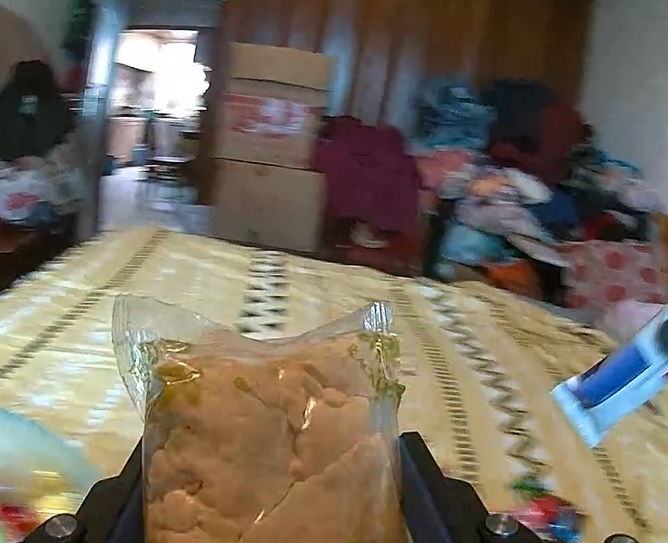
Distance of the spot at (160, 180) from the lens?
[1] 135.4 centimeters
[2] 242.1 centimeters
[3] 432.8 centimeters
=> 3
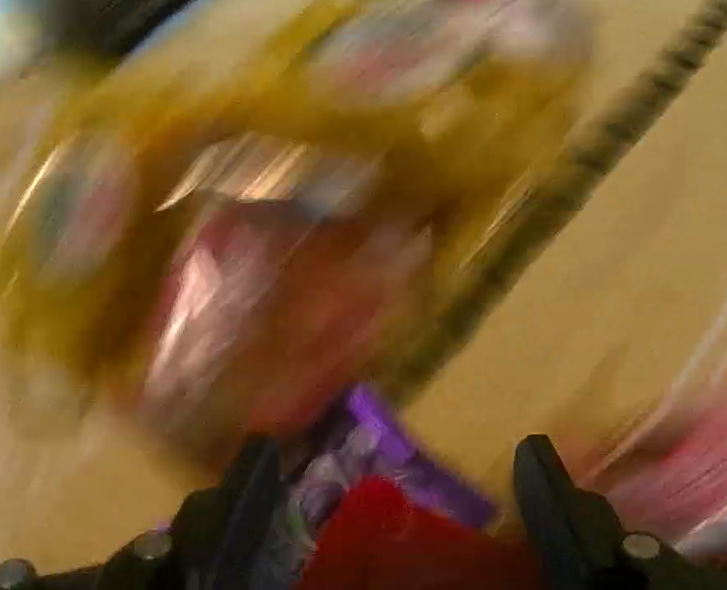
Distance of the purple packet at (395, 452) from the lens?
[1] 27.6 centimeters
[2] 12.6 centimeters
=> 2
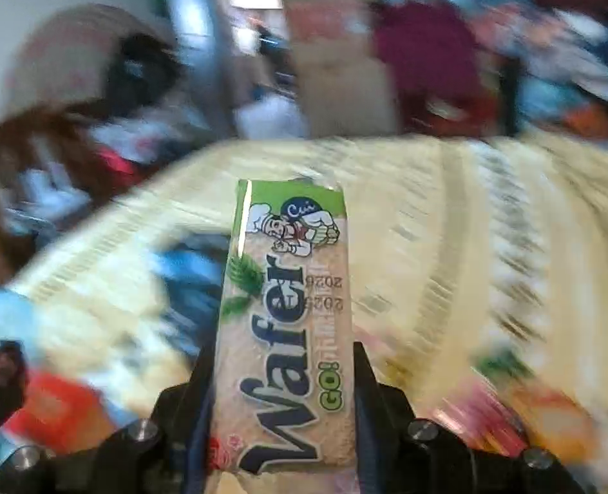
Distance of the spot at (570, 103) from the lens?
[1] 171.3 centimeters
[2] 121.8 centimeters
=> 2
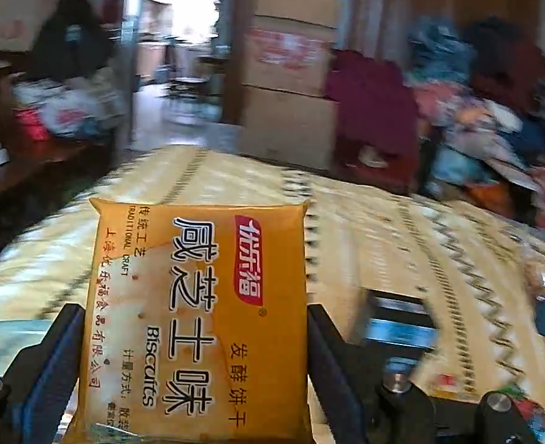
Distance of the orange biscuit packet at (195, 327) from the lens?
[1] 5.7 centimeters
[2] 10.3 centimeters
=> 2
